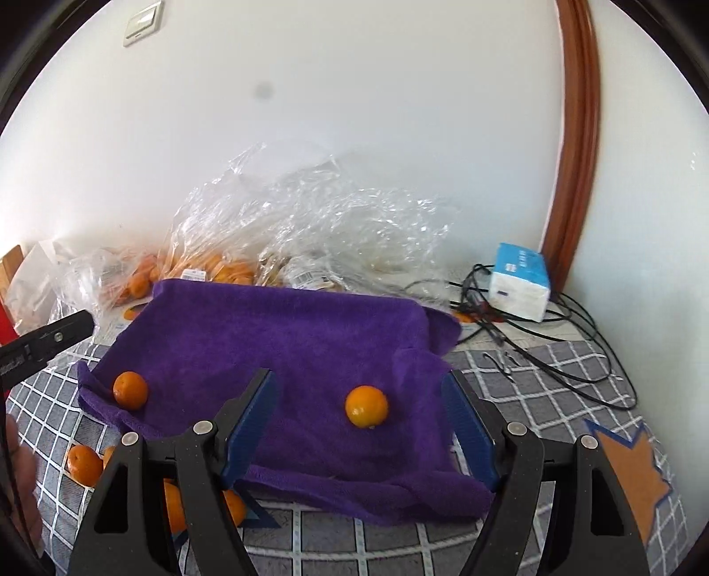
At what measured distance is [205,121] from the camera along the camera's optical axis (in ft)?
1.012

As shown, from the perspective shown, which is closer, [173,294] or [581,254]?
[173,294]

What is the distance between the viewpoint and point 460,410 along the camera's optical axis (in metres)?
0.088

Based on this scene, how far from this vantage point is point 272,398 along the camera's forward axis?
0.098m

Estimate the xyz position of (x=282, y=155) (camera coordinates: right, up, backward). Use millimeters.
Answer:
(-116, 220, -357)

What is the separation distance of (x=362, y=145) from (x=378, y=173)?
0.051 m

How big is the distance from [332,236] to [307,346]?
16.0 centimetres

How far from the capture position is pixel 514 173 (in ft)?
1.271

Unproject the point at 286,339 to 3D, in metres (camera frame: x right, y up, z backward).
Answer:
(-0.080, -0.041, -0.286)

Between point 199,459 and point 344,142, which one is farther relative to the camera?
point 344,142

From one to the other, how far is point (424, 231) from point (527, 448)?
0.320 meters

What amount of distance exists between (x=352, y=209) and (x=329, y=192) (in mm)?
54

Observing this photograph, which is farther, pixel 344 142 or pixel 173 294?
pixel 344 142

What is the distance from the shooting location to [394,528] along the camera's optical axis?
13.9 cm

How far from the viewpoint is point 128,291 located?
32.1 centimetres

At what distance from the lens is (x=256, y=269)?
1.214 feet

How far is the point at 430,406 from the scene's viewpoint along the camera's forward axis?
189mm

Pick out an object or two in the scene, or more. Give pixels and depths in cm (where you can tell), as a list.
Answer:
- cables [549,367]
- tissue box [521,284]: 31.9 cm
